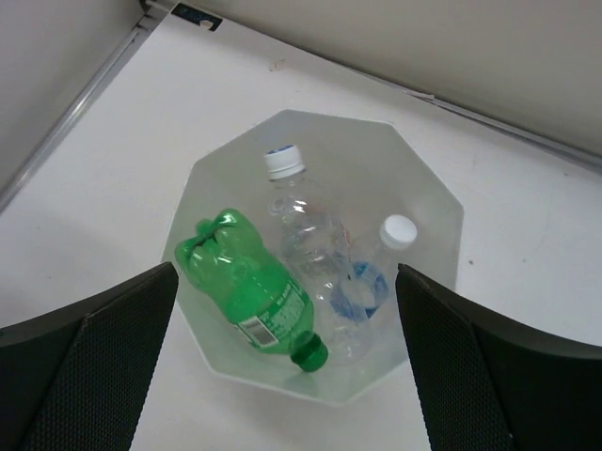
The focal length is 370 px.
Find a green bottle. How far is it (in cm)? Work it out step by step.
Pixel: (227, 263)
Endpoints: (231, 323), (286, 268)
Size in the image = √((286 - 231)² + (323 - 268)²) = 78 px
Real size ≈ 5.8 cm
Distance = focal length × real size / size in the image = 370 × 5.8 / 78 = 27.5 cm
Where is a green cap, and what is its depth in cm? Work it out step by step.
Pixel: (308, 352)
Endpoints: (297, 364), (321, 340)
Size in the image = √((321 - 297)² + (364 - 340)²) = 34 px
Real size ≈ 2.8 cm
Distance = focal length × real size / size in the image = 370 × 2.8 / 34 = 30.5 cm
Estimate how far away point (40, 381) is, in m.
0.07
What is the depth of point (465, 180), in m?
0.56
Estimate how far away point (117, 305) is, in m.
0.10
